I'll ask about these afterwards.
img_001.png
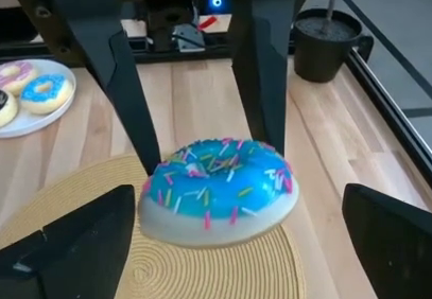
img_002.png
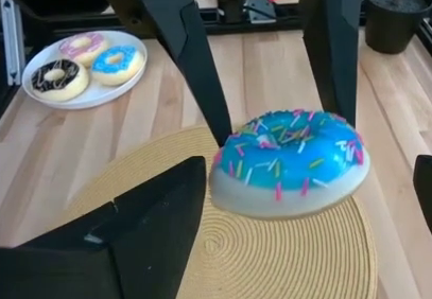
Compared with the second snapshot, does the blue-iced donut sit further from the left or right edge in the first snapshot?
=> Right
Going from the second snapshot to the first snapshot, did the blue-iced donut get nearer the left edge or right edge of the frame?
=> Left edge
